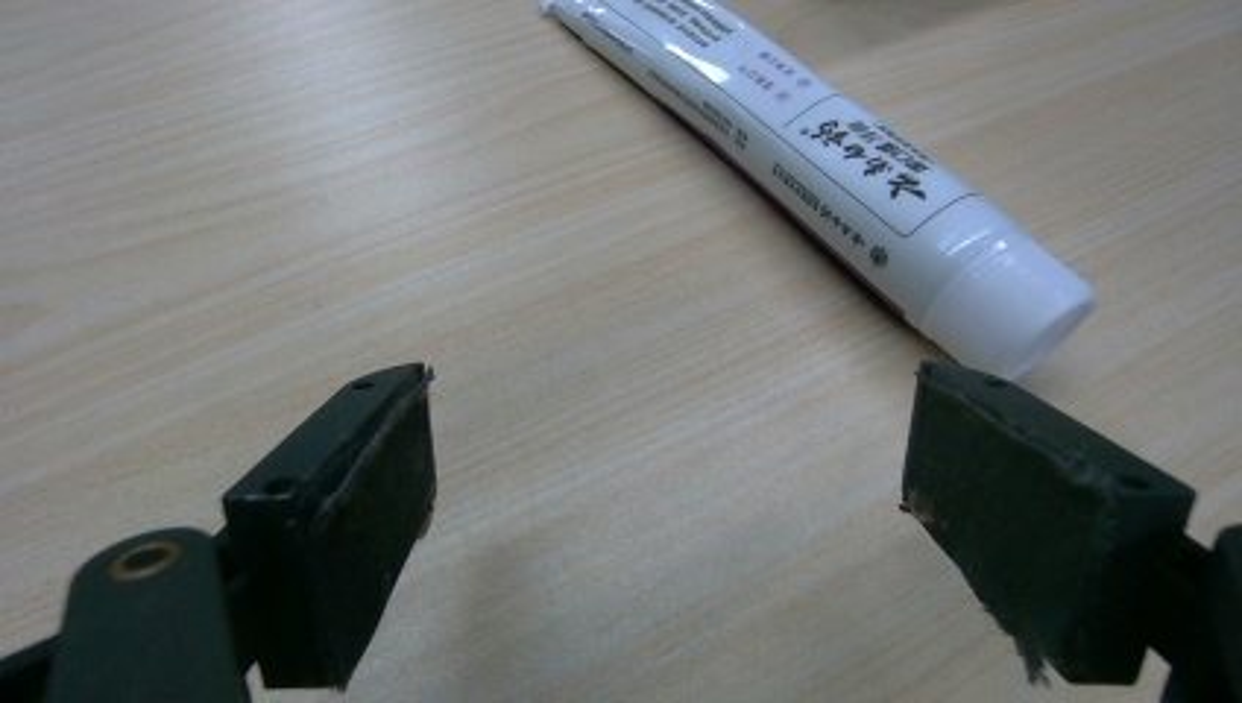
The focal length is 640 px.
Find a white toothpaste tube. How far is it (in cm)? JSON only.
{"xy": [818, 162], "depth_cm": 15.1}
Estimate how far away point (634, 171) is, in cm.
18.4
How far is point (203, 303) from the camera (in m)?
0.15
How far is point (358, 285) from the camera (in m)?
0.16
